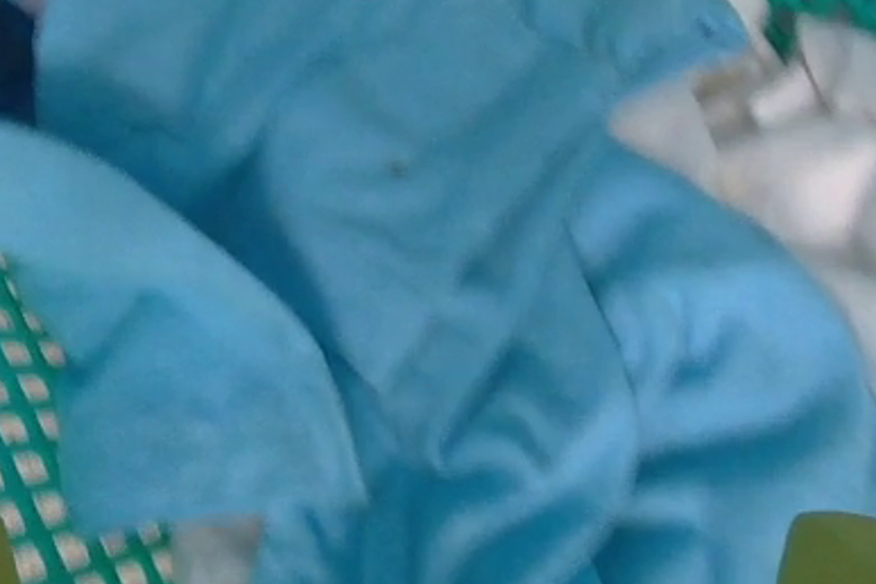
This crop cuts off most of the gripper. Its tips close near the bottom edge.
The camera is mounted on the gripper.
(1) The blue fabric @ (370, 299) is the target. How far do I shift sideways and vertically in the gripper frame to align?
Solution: 0.004 m to the left, then 0.023 m down
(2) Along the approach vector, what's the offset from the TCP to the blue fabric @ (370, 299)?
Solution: 0.092 m
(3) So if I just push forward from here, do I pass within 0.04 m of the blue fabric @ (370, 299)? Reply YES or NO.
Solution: YES
